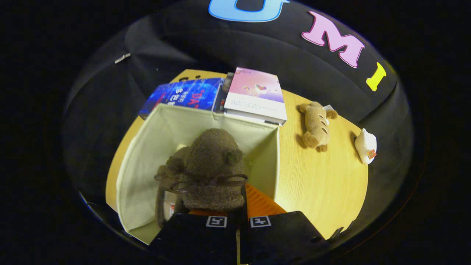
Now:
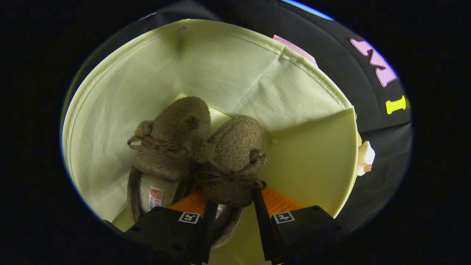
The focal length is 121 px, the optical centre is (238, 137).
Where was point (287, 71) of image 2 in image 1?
[223, 124]
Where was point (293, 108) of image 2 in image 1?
[241, 141]
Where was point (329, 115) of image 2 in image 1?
[265, 136]
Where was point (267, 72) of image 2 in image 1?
[215, 126]
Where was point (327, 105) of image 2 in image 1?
[258, 132]
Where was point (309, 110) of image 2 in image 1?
[251, 139]
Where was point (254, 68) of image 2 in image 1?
[208, 126]
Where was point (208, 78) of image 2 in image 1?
[190, 133]
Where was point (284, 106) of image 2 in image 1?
[237, 141]
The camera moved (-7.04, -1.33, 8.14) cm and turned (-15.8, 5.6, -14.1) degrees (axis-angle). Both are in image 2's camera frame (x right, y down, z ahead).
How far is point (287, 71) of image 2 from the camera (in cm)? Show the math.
In image 1: (223, 124)
Lens distortion: too large to triangulate
Depth ≈ 8.3 cm
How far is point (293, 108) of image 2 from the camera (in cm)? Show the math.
In image 1: (241, 141)
Lens distortion: too large to triangulate
Depth ≈ 12.3 cm
